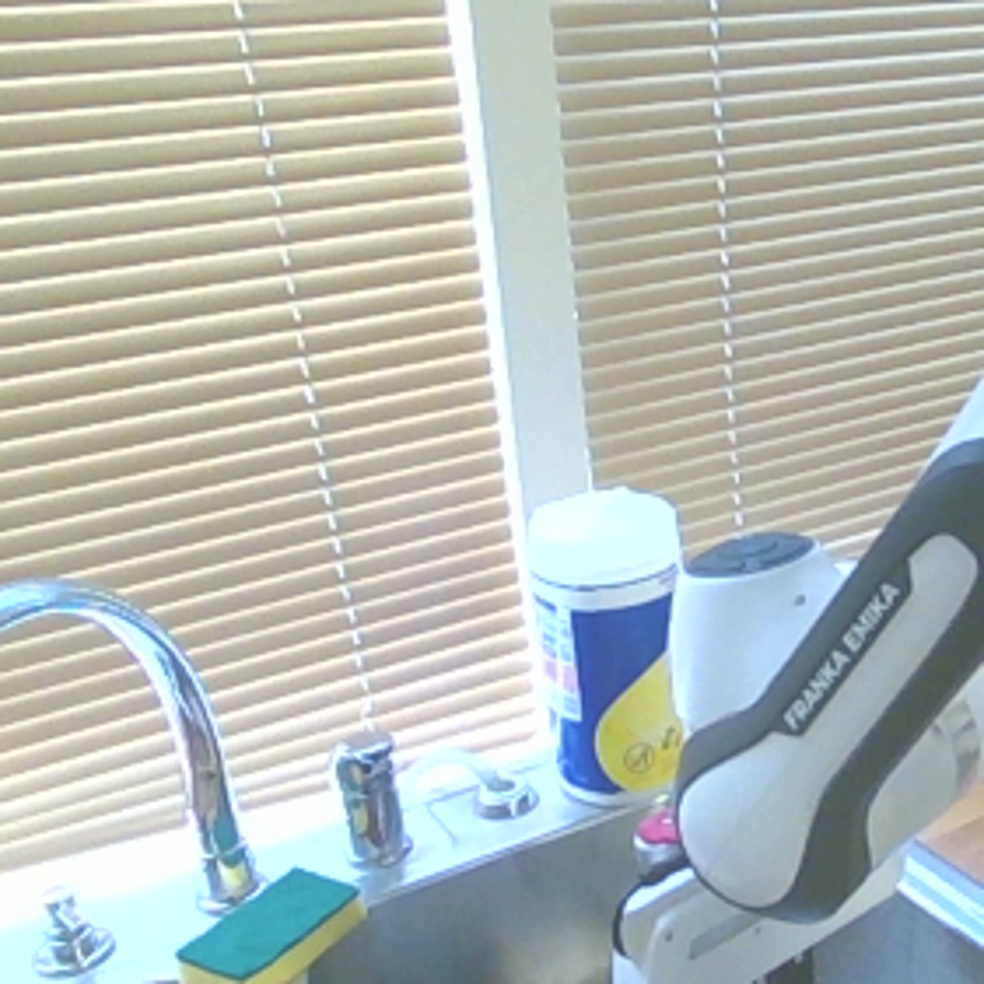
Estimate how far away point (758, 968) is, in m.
0.781
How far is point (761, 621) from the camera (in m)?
0.682
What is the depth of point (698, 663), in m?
0.701
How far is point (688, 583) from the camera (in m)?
0.700
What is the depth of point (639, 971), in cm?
73.3
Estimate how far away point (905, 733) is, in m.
0.542
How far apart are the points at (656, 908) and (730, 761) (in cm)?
17.2
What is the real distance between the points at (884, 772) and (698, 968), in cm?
24.2
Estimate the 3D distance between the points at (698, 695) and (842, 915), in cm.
19.7
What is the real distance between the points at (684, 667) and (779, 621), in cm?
5.9
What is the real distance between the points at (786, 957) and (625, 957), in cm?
10.7
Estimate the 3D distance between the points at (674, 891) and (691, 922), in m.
0.019
